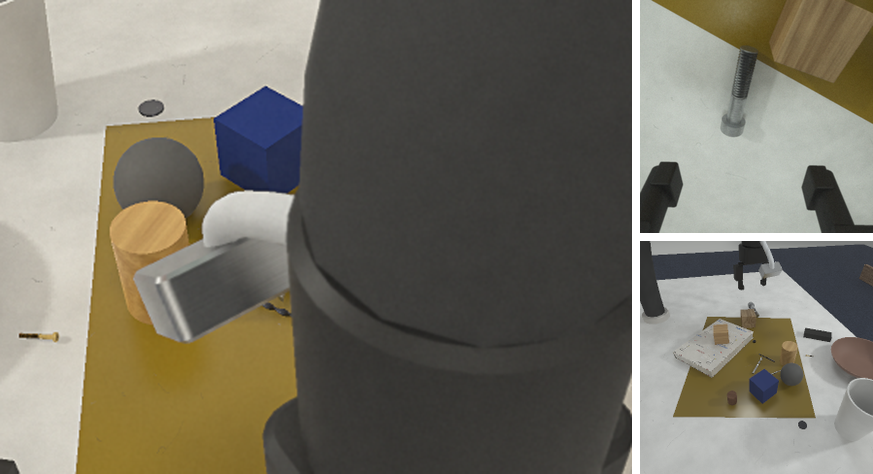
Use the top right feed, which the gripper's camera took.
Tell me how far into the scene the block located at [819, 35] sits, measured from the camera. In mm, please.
130 millimetres
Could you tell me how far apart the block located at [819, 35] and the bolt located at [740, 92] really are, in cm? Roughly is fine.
8 centimetres
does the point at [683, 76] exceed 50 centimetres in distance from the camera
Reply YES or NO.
NO
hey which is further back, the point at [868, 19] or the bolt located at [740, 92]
The bolt located at [740, 92]
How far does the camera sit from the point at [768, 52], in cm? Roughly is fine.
18 centimetres
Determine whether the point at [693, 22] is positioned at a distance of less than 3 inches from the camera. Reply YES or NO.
NO
